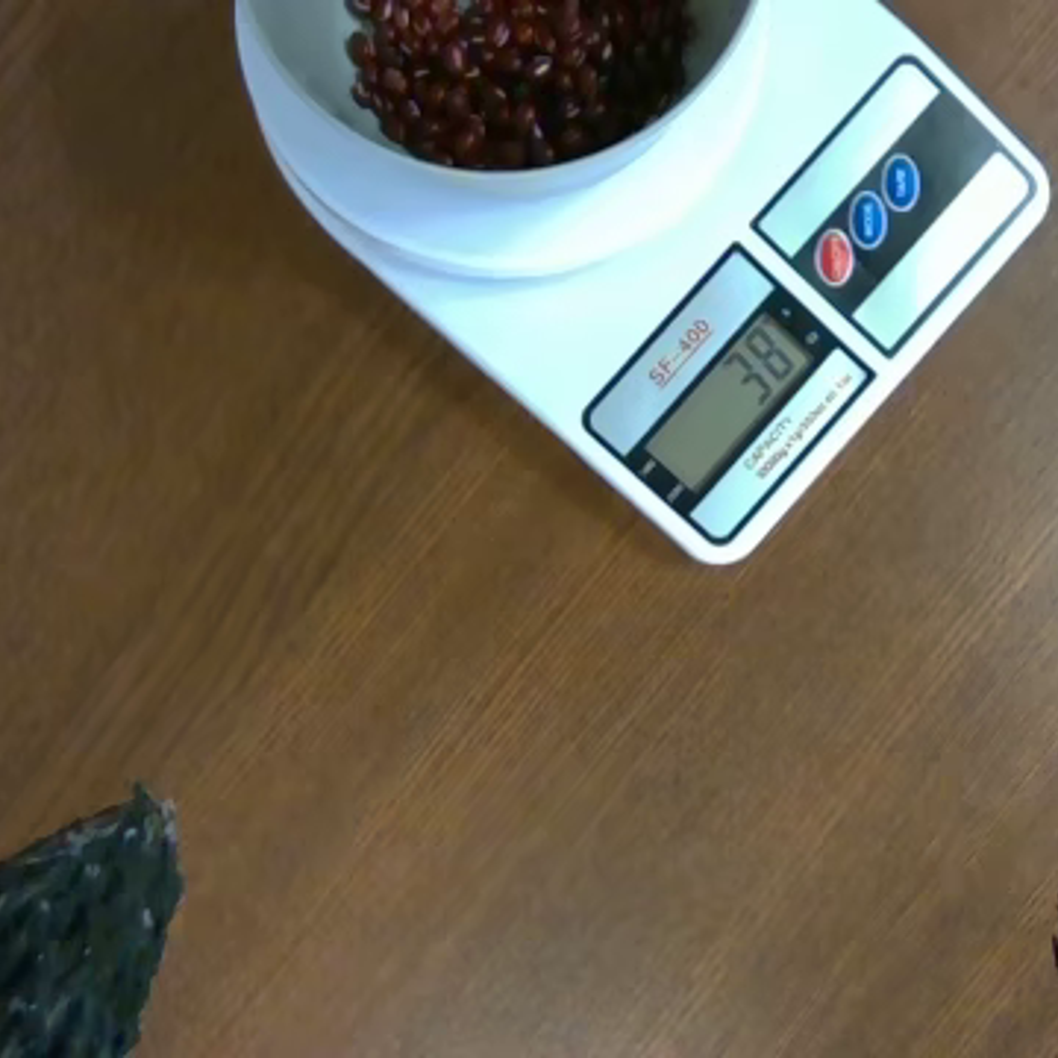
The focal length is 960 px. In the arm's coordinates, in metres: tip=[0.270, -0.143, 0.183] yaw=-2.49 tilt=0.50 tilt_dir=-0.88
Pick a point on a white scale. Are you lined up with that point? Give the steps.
White scale: at (703, 304)
Where the gripper would land: (647, 670)
Offset right in the picture ≈ 0.015 m
Offset up in the picture ≈ 0.105 m
Picture right, in the arm's axes = (cos(yaw), sin(yaw)) = (cos(-2.49), sin(-2.49)) = (-0.795, -0.606)
Picture up, in the arm's axes = (-sin(yaw), cos(yaw)) = (0.606, -0.795)
Move = offset right × picture right + offset up × picture up = 0.015 × (-0.795, -0.606) + 0.105 × (0.606, -0.795) = (0.052, -0.093) m
Target = tip + move = (0.270, -0.143) + (0.052, -0.093) = (0.322, -0.236) m
Distance to move = √(0.052² + (-0.093)²) = 0.107 m
Lined up (within 0.02 m)? 0.107 ≥ 0.02, so no
